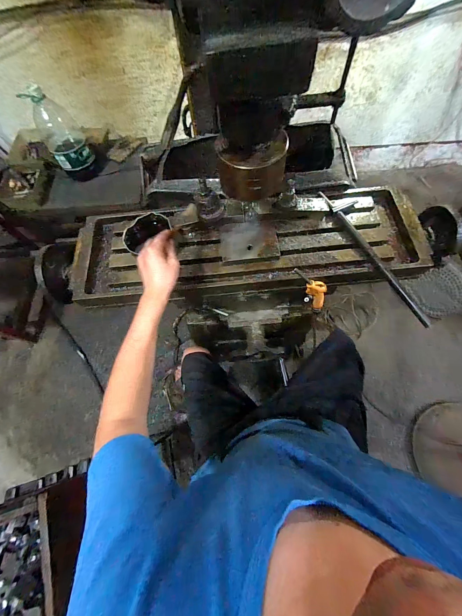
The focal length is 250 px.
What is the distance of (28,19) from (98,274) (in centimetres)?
140.8

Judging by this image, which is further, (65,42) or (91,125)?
(91,125)

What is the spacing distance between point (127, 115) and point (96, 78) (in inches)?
7.44

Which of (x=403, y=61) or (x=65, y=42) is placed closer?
(x=65, y=42)

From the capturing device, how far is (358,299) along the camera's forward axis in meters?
1.430

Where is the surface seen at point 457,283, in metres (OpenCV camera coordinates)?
(1.264, -0.136, 1.399)

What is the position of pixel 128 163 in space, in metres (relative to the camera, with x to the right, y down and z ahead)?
(-0.571, -0.806, 1.400)

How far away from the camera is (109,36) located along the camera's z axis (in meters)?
1.138

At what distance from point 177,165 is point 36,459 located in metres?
1.534

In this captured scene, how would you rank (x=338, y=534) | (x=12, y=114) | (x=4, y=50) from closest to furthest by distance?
(x=338, y=534)
(x=4, y=50)
(x=12, y=114)

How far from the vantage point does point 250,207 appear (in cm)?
57.1

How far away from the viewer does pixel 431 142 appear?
164.5cm

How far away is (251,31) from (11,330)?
1809mm

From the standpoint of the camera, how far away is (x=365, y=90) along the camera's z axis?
138.3cm

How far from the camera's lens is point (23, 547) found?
18.22 inches

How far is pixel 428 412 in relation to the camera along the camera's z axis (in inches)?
46.24

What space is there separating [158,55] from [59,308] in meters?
1.413

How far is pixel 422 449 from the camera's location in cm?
116.9

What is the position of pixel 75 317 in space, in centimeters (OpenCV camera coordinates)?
(-86.3, 5.1, 139.1)

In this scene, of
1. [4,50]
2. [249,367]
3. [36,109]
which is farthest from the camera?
[4,50]

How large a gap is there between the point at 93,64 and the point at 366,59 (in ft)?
4.457

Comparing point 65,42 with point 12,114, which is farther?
point 12,114

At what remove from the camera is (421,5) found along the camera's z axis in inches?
42.21
